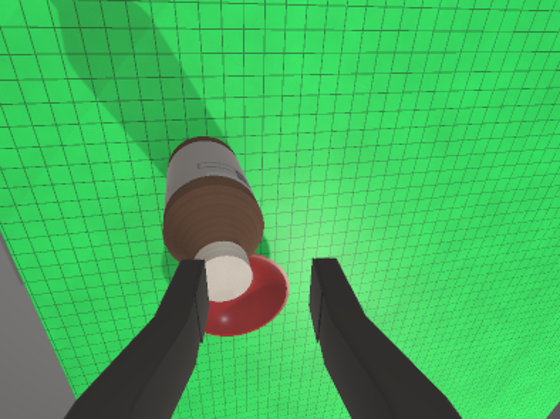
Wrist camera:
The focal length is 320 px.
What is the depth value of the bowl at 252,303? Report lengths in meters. 0.371 m
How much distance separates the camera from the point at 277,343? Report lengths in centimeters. 43.2 cm
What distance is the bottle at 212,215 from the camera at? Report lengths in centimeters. 17.5 cm
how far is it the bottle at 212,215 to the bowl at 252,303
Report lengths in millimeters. 223 mm
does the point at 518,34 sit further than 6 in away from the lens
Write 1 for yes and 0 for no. 1
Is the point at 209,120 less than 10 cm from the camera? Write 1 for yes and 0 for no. 0
